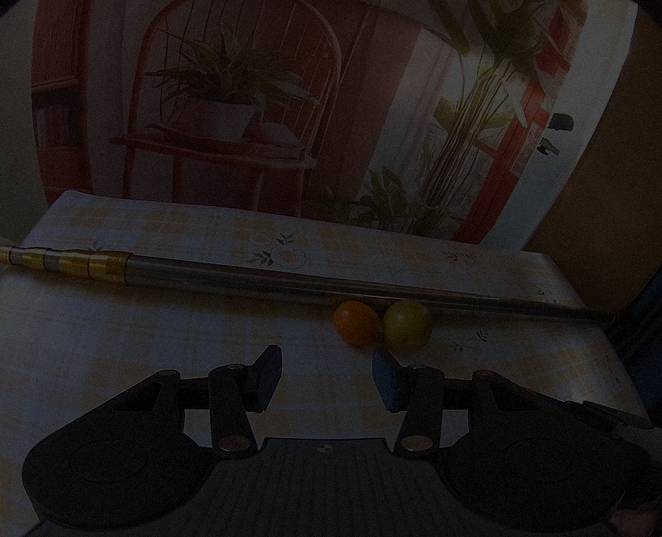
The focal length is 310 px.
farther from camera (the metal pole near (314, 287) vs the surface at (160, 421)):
The metal pole near (314, 287).
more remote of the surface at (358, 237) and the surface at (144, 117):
The surface at (144, 117).
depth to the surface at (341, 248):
369 millimetres.
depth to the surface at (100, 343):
195 millimetres.
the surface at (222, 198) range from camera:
656 millimetres.
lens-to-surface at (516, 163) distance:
617 millimetres.
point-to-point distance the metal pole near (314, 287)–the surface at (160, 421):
214 millimetres.
